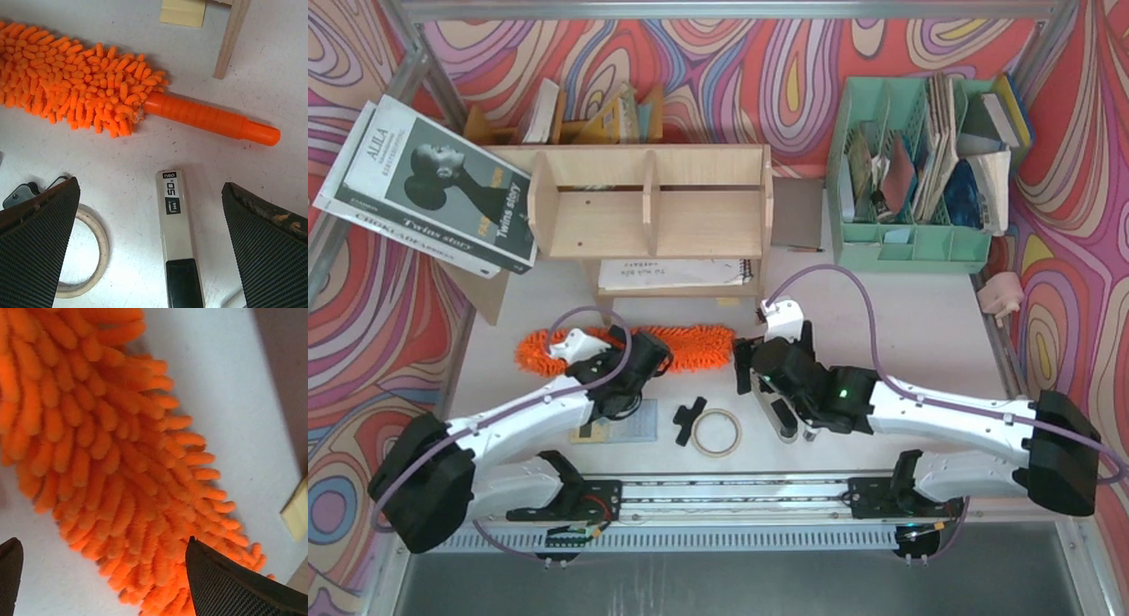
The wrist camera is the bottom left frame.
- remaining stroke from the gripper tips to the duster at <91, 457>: 29 mm
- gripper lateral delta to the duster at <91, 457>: 5 mm to the left
